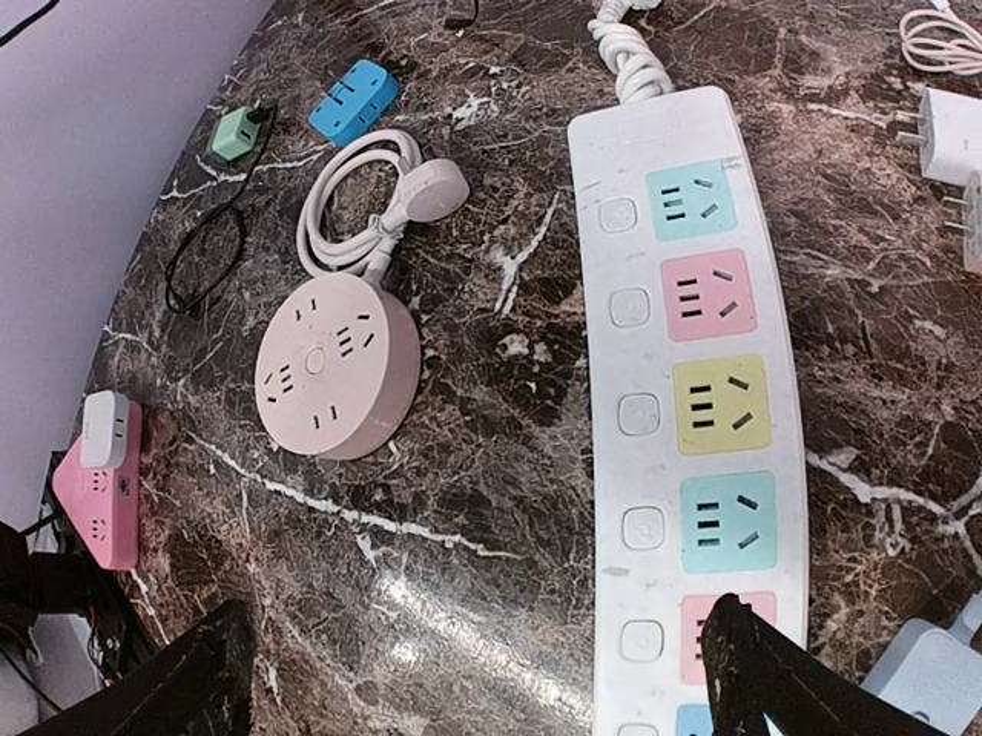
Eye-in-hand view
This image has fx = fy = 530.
**From which side should air be blown at the white plug adapter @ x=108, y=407 to move it away from the photo's middle, right or left?**
right

**Of the white plug adapter or the white power strip, which one would someone be wrong to call the one on the right in this photo?**
the white plug adapter

**If the white power strip were pushed sideways toward the image's nearest edge, would it go right or left?**
right

